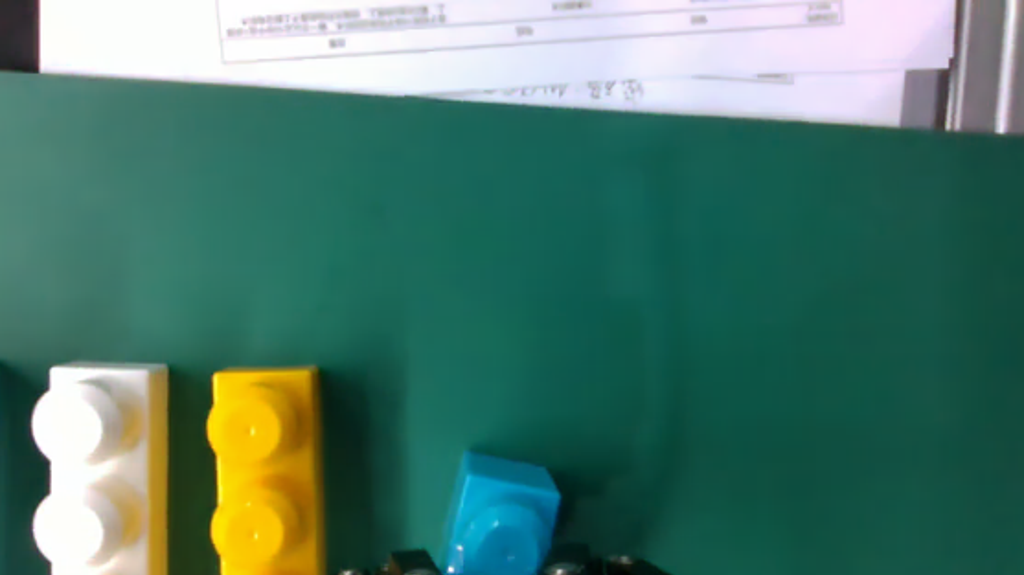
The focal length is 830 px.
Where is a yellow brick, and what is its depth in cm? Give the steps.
Pixel: (265, 414)
Opposite edges: (217, 497), (322, 493)
Size in pixels = √((322 - 217)² + (497 - 493)²) = 105 px
Real size ≈ 3.4 cm
Distance = focal length × real size / size in pixels = 830 × 3.4 / 105 = 26.9 cm
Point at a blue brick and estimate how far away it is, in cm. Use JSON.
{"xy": [502, 513], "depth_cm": 21.8}
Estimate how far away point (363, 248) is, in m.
0.29
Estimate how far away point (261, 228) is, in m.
0.29
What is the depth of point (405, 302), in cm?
29.6
